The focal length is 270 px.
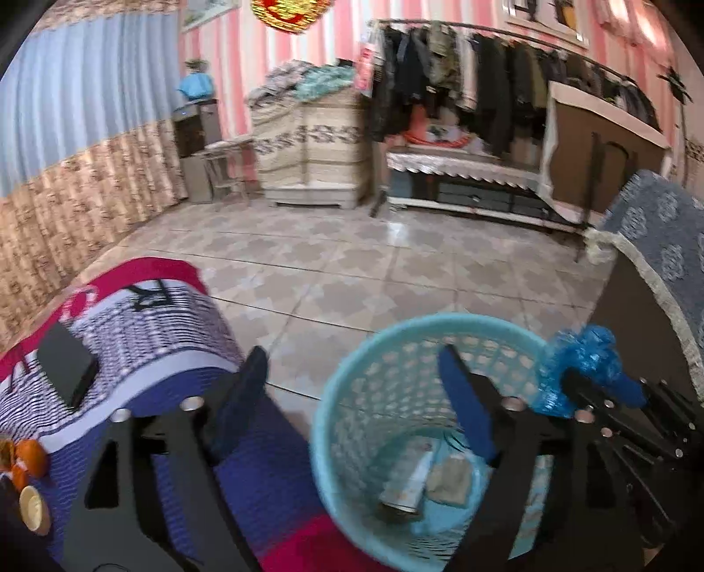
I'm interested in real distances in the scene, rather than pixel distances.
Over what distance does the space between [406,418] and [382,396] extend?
103 millimetres

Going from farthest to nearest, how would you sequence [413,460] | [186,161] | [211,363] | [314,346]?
[186,161] > [314,346] > [413,460] > [211,363]

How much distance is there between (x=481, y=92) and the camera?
1.13m

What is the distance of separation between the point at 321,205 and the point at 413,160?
2.439 feet

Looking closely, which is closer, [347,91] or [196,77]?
[347,91]

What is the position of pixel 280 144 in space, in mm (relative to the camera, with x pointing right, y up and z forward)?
(-492, 933, 1669)

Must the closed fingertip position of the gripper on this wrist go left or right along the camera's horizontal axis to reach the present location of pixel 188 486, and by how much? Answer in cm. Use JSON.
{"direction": "left", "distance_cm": 3.7}

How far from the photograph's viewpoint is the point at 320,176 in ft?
5.77

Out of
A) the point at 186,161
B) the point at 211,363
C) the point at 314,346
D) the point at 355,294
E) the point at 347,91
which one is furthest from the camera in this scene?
the point at 186,161

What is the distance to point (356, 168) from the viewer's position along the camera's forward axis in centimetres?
173.0

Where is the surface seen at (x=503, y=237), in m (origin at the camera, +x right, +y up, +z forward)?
(0.940, 0.264, 1.489)

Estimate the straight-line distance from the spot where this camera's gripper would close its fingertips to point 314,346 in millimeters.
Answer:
795

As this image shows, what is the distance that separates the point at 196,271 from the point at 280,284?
75.7 centimetres

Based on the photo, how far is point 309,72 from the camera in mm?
1427

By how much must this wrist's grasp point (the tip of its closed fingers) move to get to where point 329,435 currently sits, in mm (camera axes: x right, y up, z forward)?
(-16, -80, 47)

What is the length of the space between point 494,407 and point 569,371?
112 millimetres

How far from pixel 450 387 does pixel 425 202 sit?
70.69 inches

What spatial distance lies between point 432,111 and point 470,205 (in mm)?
670

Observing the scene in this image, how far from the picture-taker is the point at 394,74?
118.6cm

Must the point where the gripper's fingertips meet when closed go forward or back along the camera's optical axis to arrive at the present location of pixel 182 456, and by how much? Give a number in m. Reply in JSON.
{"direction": "back", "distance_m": 0.082}

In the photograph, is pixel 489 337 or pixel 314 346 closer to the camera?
pixel 489 337

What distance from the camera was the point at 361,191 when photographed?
1.90 meters

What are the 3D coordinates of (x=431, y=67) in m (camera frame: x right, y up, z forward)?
(0.463, 1.232, 1.171)

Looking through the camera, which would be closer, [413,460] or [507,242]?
[413,460]

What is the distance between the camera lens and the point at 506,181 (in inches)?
58.00

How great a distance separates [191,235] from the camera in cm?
173.0

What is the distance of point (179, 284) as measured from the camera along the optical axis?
34.9cm
